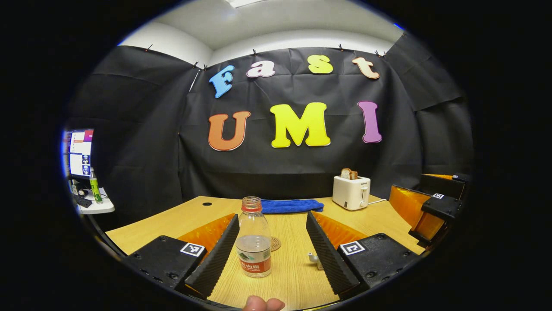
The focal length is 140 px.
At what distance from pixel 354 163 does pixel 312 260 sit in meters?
0.65

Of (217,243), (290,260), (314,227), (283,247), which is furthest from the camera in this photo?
(283,247)

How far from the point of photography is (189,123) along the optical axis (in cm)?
84.0

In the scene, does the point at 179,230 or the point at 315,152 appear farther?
the point at 315,152

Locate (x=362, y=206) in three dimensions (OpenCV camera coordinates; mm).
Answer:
(373, 231, 470)

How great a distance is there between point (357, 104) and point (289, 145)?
0.56m

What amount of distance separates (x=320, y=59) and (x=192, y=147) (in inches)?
47.42

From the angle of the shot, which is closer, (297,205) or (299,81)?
(297,205)

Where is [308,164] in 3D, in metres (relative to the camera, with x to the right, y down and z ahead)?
(0.174, 0.035, 0.714)

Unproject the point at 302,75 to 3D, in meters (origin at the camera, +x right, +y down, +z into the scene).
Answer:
(0.183, -0.642, 0.767)

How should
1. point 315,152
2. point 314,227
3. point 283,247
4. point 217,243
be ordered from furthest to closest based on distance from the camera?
point 315,152 > point 283,247 > point 314,227 > point 217,243

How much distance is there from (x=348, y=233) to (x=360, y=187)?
0.49 metres

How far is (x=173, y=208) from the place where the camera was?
1.560 ft

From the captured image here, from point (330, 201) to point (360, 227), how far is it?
30.8 centimetres

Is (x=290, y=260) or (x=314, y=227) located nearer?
(x=314, y=227)

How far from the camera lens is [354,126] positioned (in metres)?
0.70

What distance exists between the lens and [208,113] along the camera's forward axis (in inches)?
33.25

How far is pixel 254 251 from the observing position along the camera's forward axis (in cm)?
15.6

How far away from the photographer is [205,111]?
84.8cm

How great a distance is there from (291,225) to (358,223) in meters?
0.25

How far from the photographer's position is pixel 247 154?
0.76 m

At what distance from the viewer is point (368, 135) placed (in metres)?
0.69

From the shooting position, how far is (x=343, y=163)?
706mm
